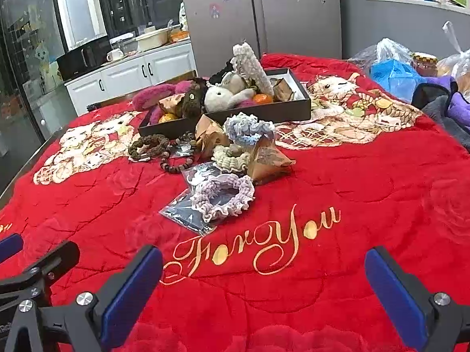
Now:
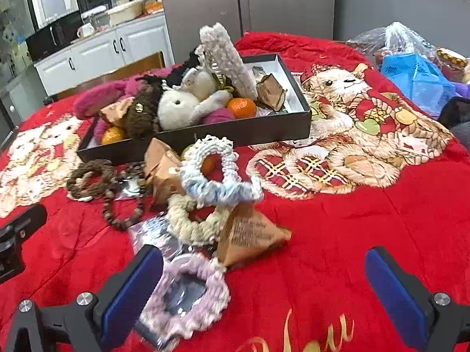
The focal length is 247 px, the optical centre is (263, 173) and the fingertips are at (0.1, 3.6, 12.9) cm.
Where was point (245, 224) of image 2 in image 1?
[265, 150]
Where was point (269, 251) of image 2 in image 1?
[281, 175]
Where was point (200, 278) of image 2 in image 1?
[234, 187]
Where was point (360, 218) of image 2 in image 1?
[344, 159]
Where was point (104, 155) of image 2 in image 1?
[161, 130]
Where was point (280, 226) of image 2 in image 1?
[288, 157]
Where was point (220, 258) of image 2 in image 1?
[249, 175]
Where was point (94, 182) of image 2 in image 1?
[153, 147]
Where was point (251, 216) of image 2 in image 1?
[269, 146]
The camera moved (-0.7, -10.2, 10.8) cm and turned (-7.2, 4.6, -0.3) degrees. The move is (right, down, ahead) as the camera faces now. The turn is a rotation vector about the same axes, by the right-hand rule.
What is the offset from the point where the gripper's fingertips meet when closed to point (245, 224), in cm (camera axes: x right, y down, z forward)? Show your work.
In image 1: (265, 150)
Lens distortion: small
Corrected for the turn = (265, 150) rotated by (7.2, -4.6, 0.3) degrees = (245, 118)
Disparity in y = 118 - 224 = -106 px
Pixels from centre = 118 - 173 = -55 px
Depth = (focal length * move down - pixels from centre * move ahead) / disparity = (247 * (-10.2) - (-55) * 10.8) / (-106) = (-2519.4 - (-594)) / (-106) = -1925.4 / (-106) = 18.2 cm
Right of the camera = (x - centre x) * depth / focal length = (245 - 263) * 18.2 / 247 = -1.3 cm
Down from the camera = (y - centre y) * depth / focal length = (224 - 173) * 18.2 / 247 = 3.8 cm
From the fingertips = (right, down, depth) - fingertips = (-1.3, 3.8, 18.2) - (0.1, 3.6, 12.9) = (-1.4, 0.2, 5.3) cm
Between the fingers? no
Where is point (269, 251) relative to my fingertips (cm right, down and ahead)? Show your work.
In image 1: (281, 175)
Lens distortion: small
Corrected for the turn = (281, 175) rotated by (7.2, -4.6, 0.3) degrees = (261, 144)
Disparity in y = 144 - 251 = -107 px
Pixels from centre = 144 - 173 = -29 px
Depth = (focal length * move down - pixels from centre * move ahead) / disparity = (247 * (-10.2) - (-29) * 10.8) / (-107) = (-2519.4 - (-313.2)) / (-107) = -2206.2 / (-107) = 20.6 cm
Right of the camera: about 0.5 cm
Down from the camera: about 6.8 cm
From the fingertips = (right, down, depth) - fingertips = (0.5, 6.8, 20.6) - (0.1, 3.6, 12.9) = (0.4, 3.2, 7.7) cm
Between the fingers? no
